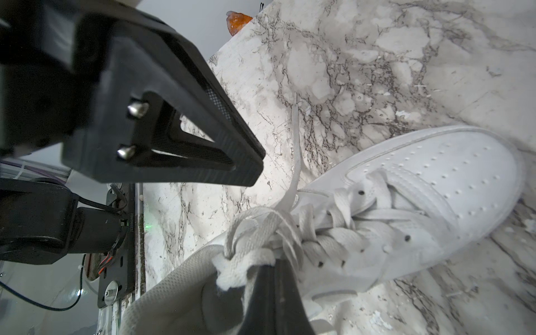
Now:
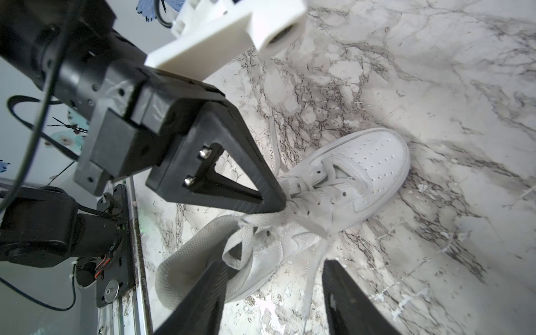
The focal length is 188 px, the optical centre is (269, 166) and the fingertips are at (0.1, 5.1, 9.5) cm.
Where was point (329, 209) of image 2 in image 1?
[379, 259]
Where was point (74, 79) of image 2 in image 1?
out of view
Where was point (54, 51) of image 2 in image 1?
out of view
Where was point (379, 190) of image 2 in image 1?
[470, 234]
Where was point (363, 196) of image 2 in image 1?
[440, 244]
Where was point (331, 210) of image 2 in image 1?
[382, 261]
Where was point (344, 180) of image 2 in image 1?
[406, 212]
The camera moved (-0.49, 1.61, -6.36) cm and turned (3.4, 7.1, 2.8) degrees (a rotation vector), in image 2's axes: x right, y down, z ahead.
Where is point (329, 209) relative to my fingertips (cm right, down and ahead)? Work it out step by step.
Match in image 1: (379, 259)
Lens distortion: small
With the camera's turn undone = (379, 259) rotated by (-3.4, -7.1, -2.8) degrees = (357, 262)
Parallax in y = 262 - 209 = 53 px
Pixels from centre = 262 - 166 = 96 px
Depth = (focal length · move down - pixels from centre · move ahead) / parallax = (188 · 1.61 - 96 · (-6.36)) / 53 = (302.68 - (-610.56)) / 53 = 913.24 / 53 = 17.2 cm
Right of the camera ≈ 5.5 cm
Down from the camera ≈ 3.7 cm
From the fingertips = (right, down, depth) - fingertips = (5.5, 3.7, 17.2) - (0.1, 5.1, 9.5) = (5.4, -1.4, 7.7) cm
Would the fingertips close on that exact spot? no
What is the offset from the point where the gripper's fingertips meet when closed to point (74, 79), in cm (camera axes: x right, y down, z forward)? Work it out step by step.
Match in image 1: out of view, so can't triangulate
Depth ≈ 9.2 cm
Right of the camera ≈ -9.6 cm
Down from the camera ≈ -4.0 cm
From the fingertips = (right, down, depth) - fingertips = (-9.6, -4.0, 9.2) - (0.1, 5.1, 9.5) = (-9.7, -9.1, -0.3) cm
Would the fingertips close on that exact spot? no
